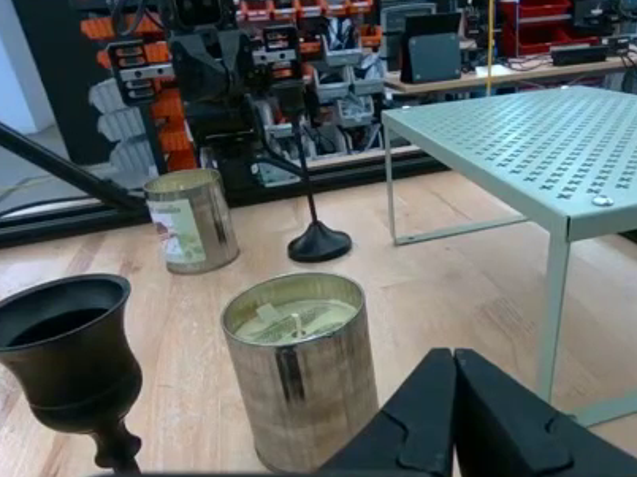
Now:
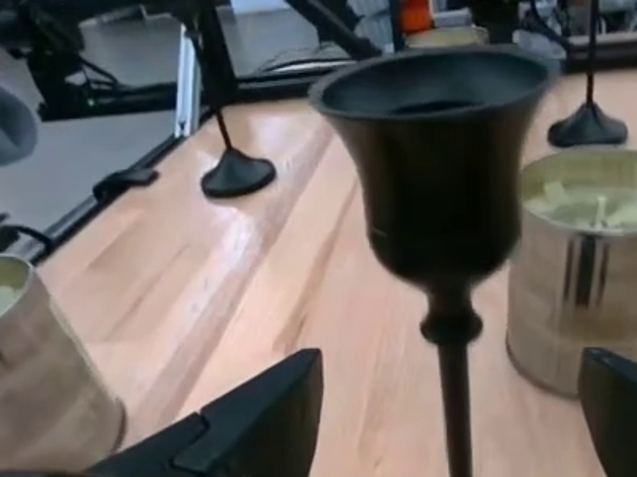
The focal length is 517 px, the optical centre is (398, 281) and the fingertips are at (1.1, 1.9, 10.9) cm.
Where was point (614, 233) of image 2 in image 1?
[306, 340]
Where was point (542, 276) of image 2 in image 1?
[260, 386]
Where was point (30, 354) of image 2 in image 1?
out of view
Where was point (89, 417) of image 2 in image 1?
out of view
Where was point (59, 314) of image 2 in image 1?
out of view
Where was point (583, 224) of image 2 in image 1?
[287, 336]
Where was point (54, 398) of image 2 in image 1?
out of view
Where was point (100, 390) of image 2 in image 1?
out of view
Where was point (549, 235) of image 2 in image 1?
[259, 353]
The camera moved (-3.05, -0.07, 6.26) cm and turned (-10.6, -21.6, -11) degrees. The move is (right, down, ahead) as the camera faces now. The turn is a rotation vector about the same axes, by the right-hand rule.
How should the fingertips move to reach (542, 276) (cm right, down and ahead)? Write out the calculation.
Same point in image 1: (260, 386)
Lens distortion: small
Without the rotation = (260, 386) rotated by (10.6, 21.6, 11) degrees = (451, 278)
Parallax in x = 451 - 542 = -91 px
Pixels from centre = 451 - 398 = 53 px
Depth = (focal length × move right - pixels from centre × move ahead) / parallax = (517 × (-3.05) - 53 × 6.26) / (-91) = (-1576.85 - 331.78) / (-91) = -1908.63 / (-91) = 21.0 cm
Right of the camera = (x - centre x) × depth / focal length = (542 - 398) × 21.0 / 517 = 5.8 cm
Down from the camera = (y - centre y) × depth / focal length = (276 - 281) × 21.0 / 517 = -0.2 cm
Offset = (right, down, depth) - fingertips = (5.8, -0.2, 21.0) - (1.1, 1.9, 10.9) = (4.7, -2.1, 10.1) cm
Would the fingertips close on that exact spot? no
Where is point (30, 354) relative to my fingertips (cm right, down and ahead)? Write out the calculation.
Same point in image 1: out of view, so can't triangulate
Depth by eye ≈ 20.3 cm
Right of the camera ≈ -14.6 cm
Down from the camera ≈ 2.9 cm
Offset = (right, down, depth) - fingertips = (-14.6, 2.9, 20.3) - (1.1, 1.9, 10.9) = (-15.7, 1.0, 9.4) cm
Would the fingertips close on that exact spot? no
